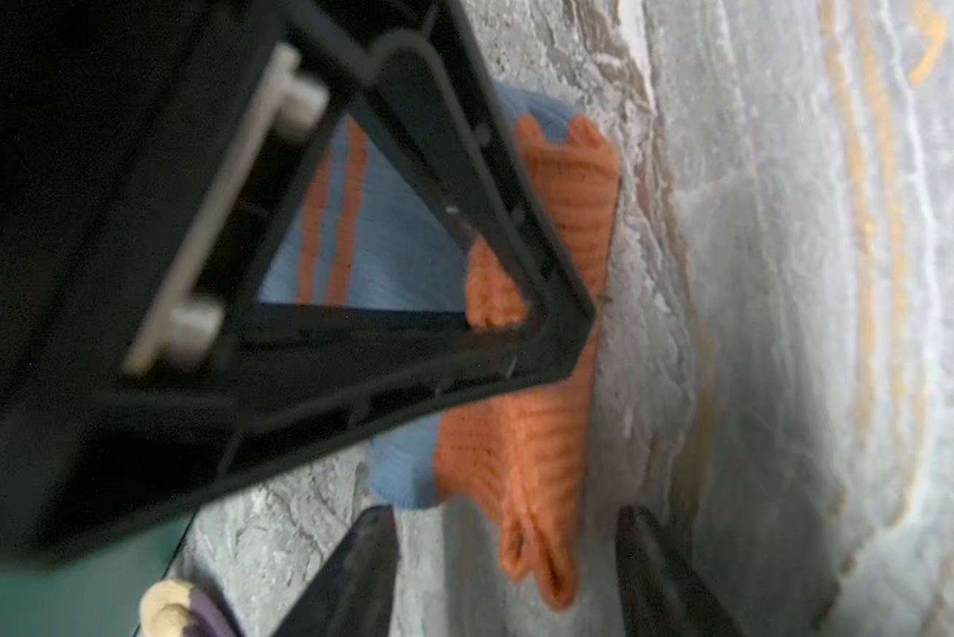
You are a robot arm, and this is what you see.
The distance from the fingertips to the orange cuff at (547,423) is 0.9 in.
